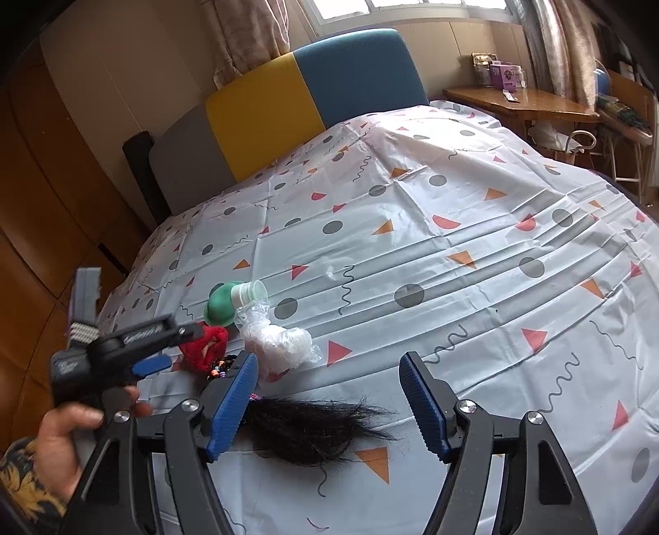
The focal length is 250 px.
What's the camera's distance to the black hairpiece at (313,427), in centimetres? It's roughly 16 centimetres from the lens.
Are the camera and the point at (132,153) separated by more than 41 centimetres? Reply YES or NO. YES
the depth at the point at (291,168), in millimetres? Depth: 633 millimetres.
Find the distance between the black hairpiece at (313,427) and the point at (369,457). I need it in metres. Close to 0.05 metres.
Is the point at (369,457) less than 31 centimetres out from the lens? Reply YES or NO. YES
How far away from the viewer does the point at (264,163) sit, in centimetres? The point at (264,163) sits about 81 centimetres away.
